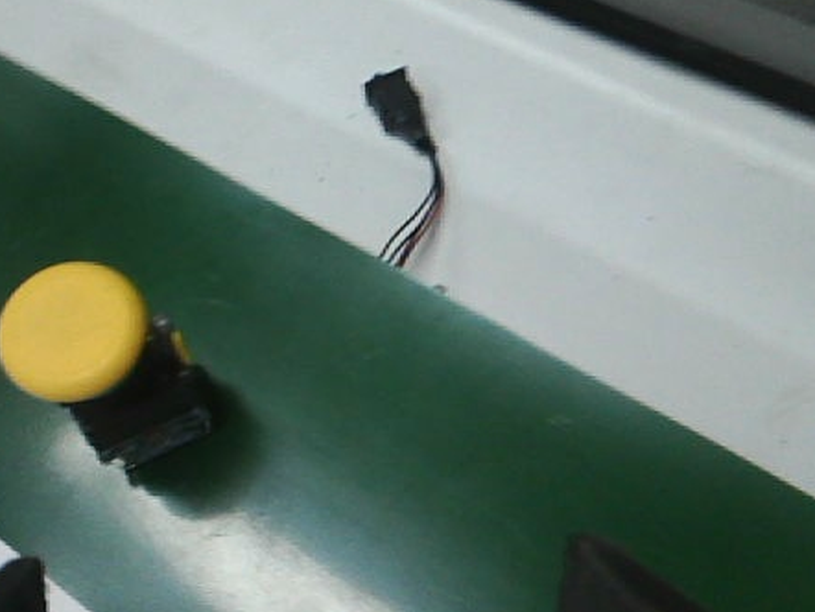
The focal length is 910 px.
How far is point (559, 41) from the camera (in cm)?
40.9
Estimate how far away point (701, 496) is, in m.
0.259
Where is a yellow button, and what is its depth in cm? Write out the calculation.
Pixel: (72, 325)
Endpoints: (18, 385), (125, 278)
Size in the image = √((125 − 18)² + (385 − 278)²) = 151 px
Physical size ≈ 3.4 cm
Distance = focal length × physical size / size in the image = 910 × 3.4 / 151 = 20.5 cm
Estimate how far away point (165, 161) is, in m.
0.324
